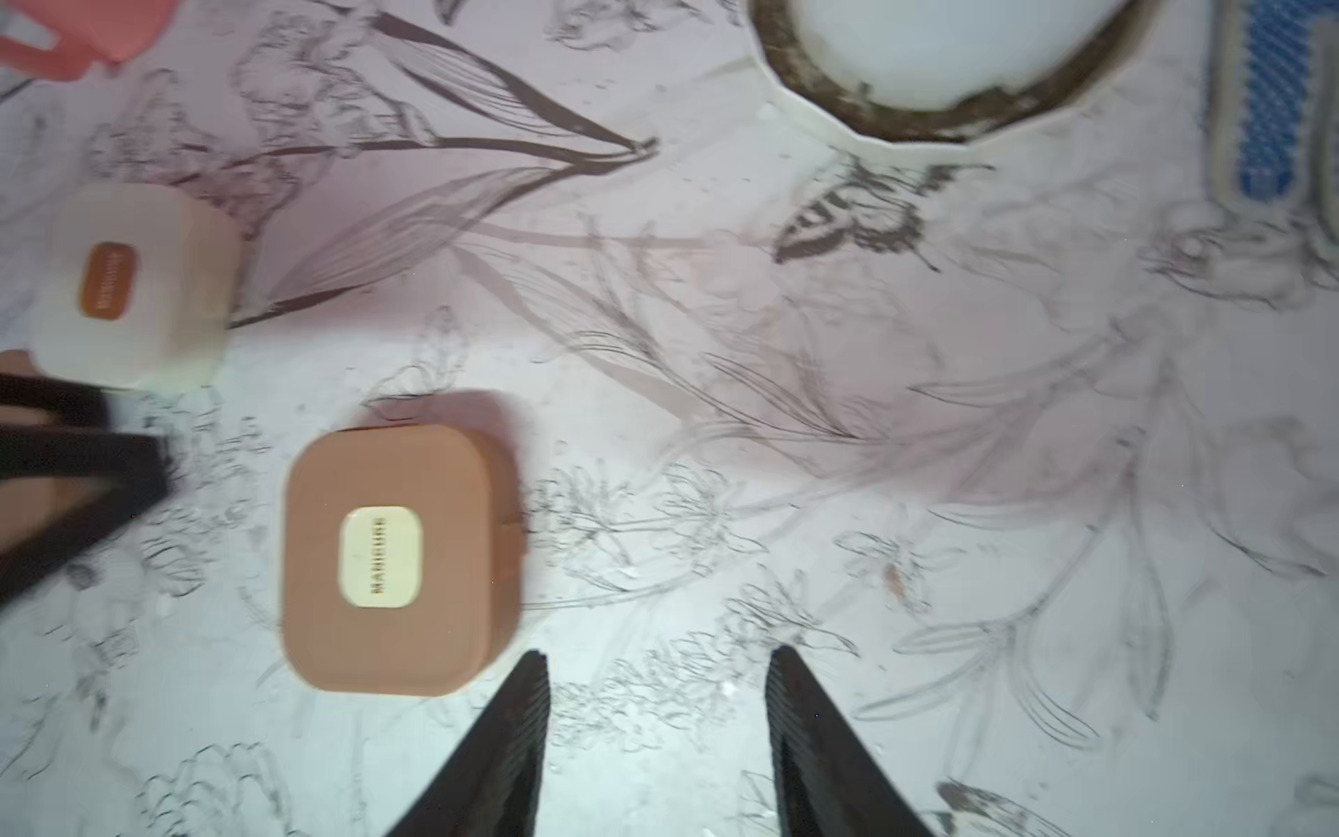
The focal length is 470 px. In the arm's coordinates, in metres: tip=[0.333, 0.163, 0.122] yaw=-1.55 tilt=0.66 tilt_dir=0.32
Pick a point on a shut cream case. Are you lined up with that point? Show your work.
Shut cream case: at (130, 284)
Where the gripper would land if lowered straight down: (718, 579)
Error right in the image ≈ -0.313 m
Error up in the image ≈ 0.135 m
Image right, in the arm's axes = (cos(yaw), sin(yaw)) = (cos(-1.55), sin(-1.55)) = (0.021, -1.000)
Image up, in the arm's axes = (-sin(yaw), cos(yaw)) = (1.000, 0.021)
Move = error right × image right + error up × image up = -0.313 × (0.021, -1.000) + 0.135 × (1.000, 0.021) = (0.128, 0.316) m
New position = tip + move = (0.333, 0.163) + (0.128, 0.316) = (0.461, 0.479) m
Distance to move = √(0.128² + 0.316²) = 0.341 m
Lined up (within 0.02 m)? 0.341 ≥ 0.02, so no
